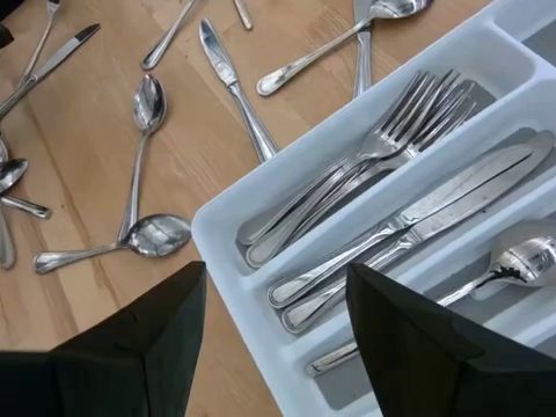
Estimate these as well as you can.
The spoon at (519, 261): still ahead of the fingertips after they advance 160 mm in the direction they face? (yes/no) Answer: No.
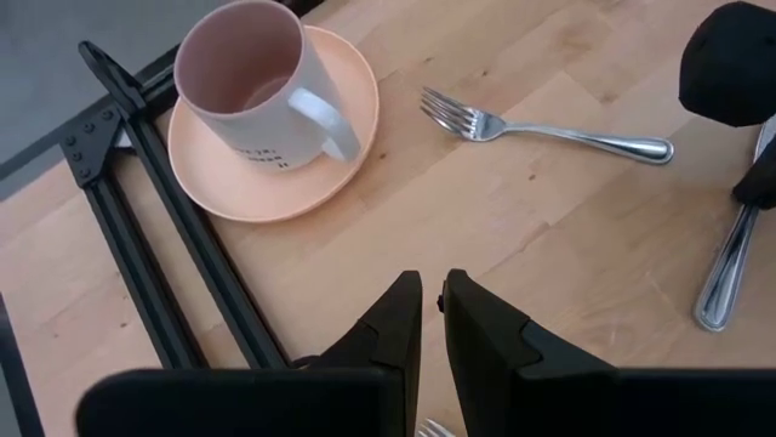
The pink saucer at (262, 182): still ahead of the fingertips after they advance 90 mm in the direction they face? (yes/no) Answer: Yes.
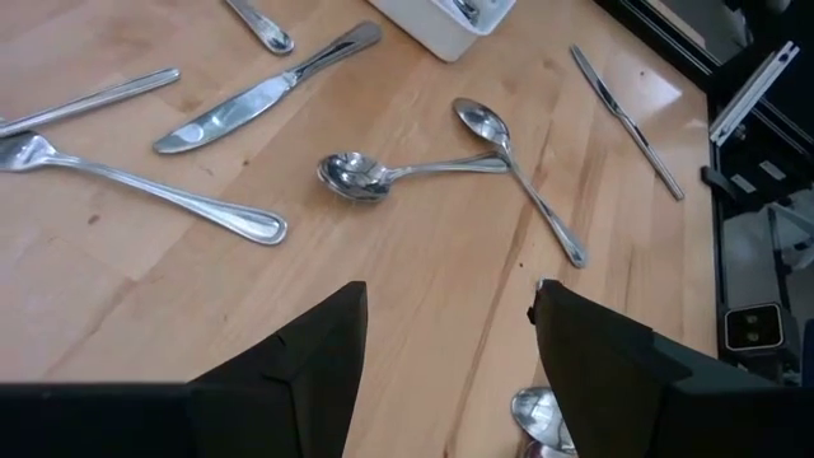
The knife: still ahead of the fingertips after they advance 100 mm in the direction they face? (yes/no) Answer: Yes.
